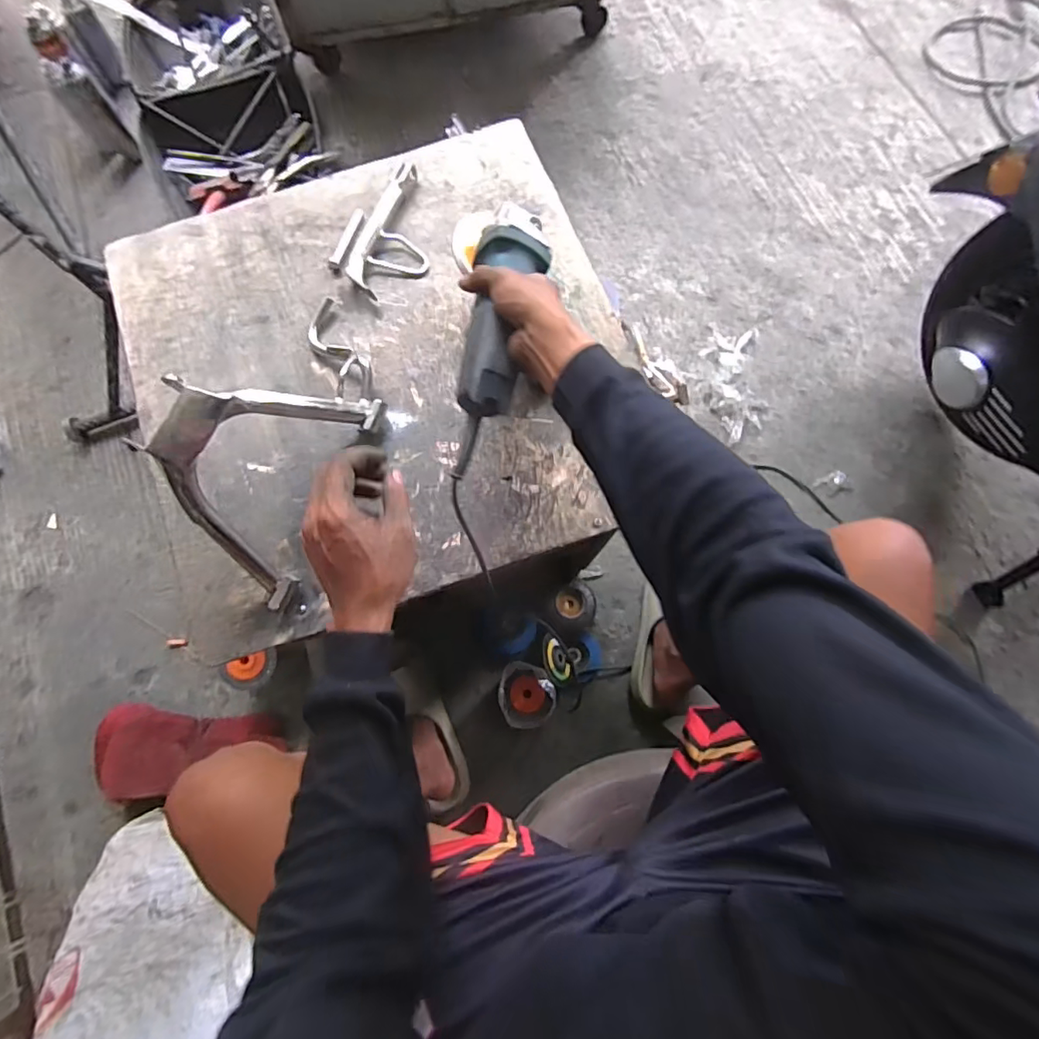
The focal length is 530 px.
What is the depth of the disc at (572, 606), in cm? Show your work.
Edges: (574, 581), (574, 633)
Physical size ≈ 9.6 cm
Size in the image = 633 − 581 = 52 px
Distance from the camera = focal length × physical size ÷ size in the image = 530 × 9.6 ÷ 52 = 97.8 cm
